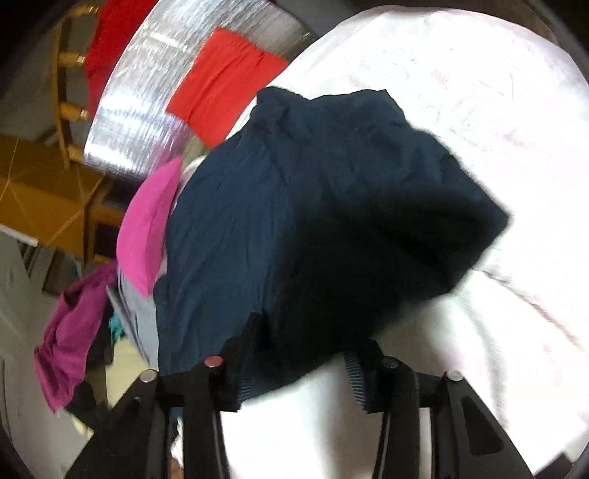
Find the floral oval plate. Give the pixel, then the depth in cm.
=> This photo doesn't show any floral oval plate.
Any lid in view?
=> no
Locate a navy garment and estimate the distance from the camera (cm).
=> (330, 202), 14.3 cm
